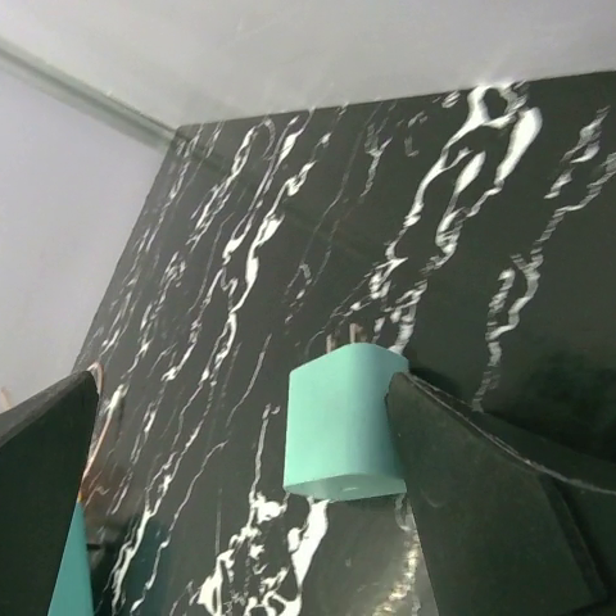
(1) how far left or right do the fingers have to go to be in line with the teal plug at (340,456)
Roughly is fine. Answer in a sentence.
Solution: To be in line with the teal plug at (340,456), the fingertips should slide 3 centimetres right.
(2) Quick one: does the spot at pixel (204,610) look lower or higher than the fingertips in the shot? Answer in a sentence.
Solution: The spot at pixel (204,610) is lower in the shot.
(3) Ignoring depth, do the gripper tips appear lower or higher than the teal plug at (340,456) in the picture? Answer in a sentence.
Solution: In the picture, the gripper tips appear higher than the teal plug at (340,456).
